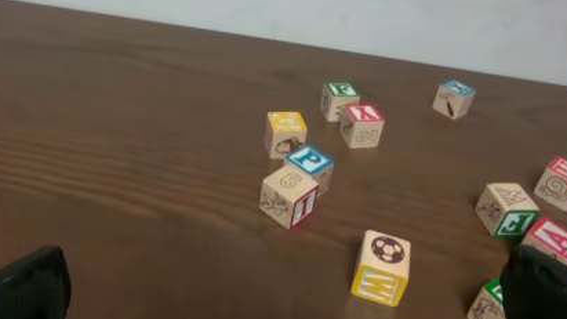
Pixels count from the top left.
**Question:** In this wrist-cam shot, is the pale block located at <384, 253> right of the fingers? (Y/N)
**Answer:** Y

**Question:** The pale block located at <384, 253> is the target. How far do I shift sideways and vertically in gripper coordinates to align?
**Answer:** 6.4 cm to the right / 12.9 cm down

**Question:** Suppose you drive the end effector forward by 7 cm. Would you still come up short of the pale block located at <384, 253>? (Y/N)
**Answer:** Y

